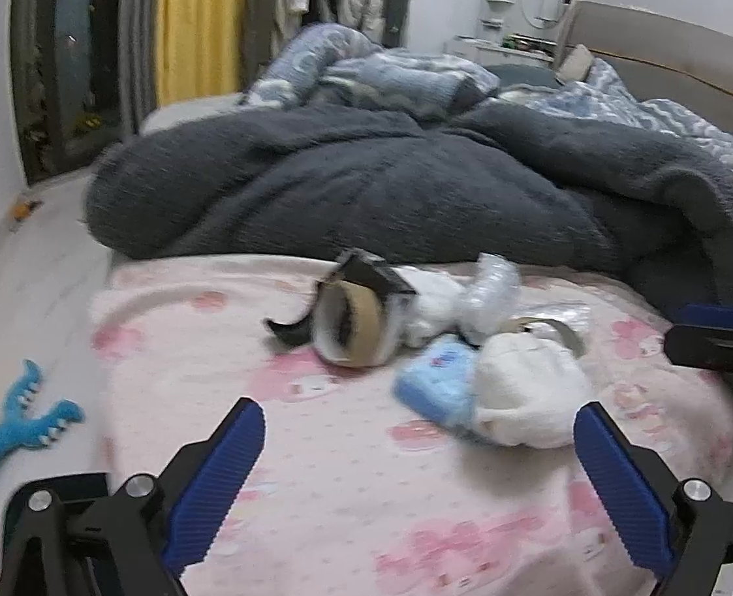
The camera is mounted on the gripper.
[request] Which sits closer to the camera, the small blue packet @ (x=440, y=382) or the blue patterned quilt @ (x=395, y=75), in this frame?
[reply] small blue packet
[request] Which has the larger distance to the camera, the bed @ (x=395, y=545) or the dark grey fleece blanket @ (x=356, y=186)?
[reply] dark grey fleece blanket
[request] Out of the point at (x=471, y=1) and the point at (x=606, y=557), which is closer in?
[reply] point at (x=606, y=557)
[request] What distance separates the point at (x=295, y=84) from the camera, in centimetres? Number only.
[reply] 58
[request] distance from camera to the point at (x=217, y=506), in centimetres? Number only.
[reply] 8
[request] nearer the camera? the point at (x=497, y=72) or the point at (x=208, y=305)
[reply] point at (x=208, y=305)
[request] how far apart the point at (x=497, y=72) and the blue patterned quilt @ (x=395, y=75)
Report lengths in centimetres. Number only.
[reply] 108
